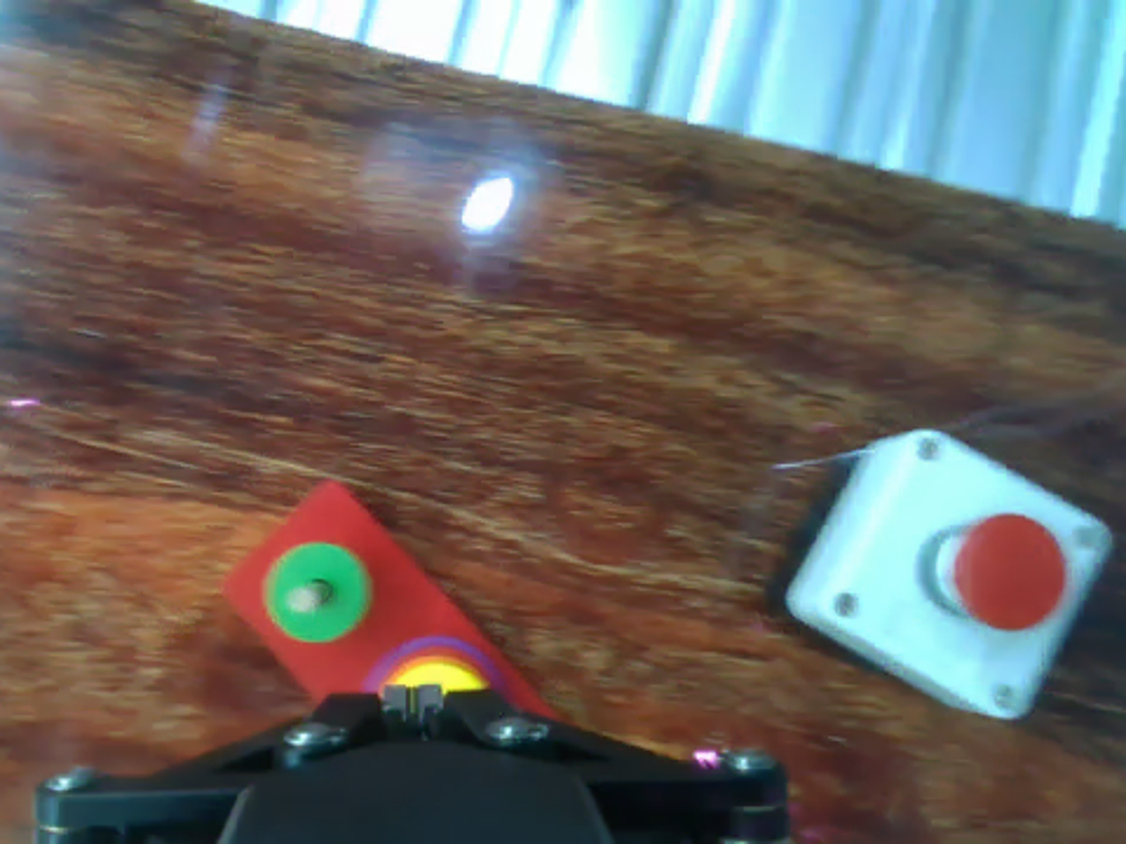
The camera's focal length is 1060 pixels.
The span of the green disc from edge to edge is 3 centimeters.
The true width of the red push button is 4 centimeters.
